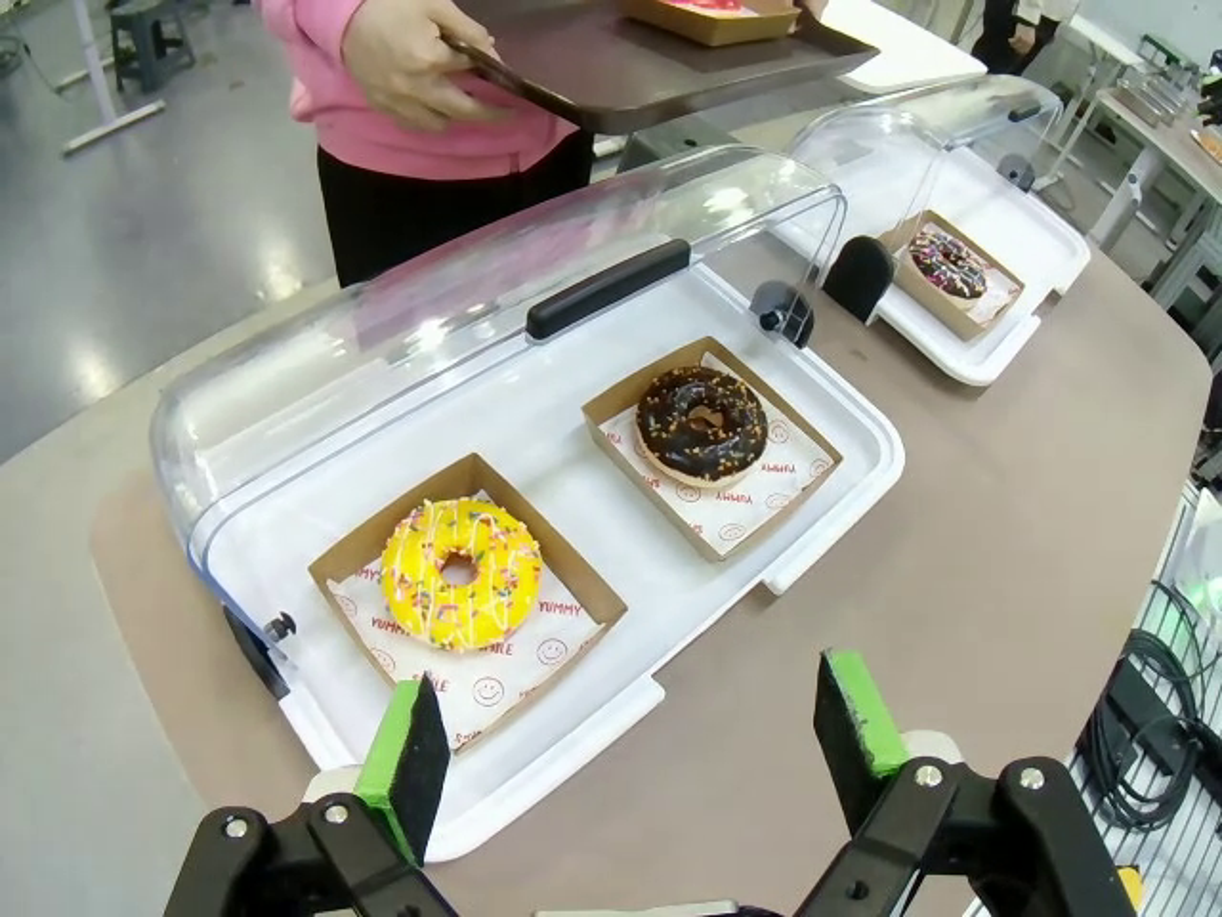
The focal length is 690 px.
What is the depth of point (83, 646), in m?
1.10
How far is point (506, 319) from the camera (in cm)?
29.3
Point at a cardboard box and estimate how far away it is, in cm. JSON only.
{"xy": [625, 392], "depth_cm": 48.7}
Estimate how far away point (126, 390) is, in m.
1.44
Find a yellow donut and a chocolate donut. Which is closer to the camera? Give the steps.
Yellow donut: pixel (472, 616), depth ≈ 37.9 cm
Chocolate donut: pixel (701, 425), depth ≈ 47.8 cm
Compare the depths: 37.9 < 47.8
Closer: yellow donut
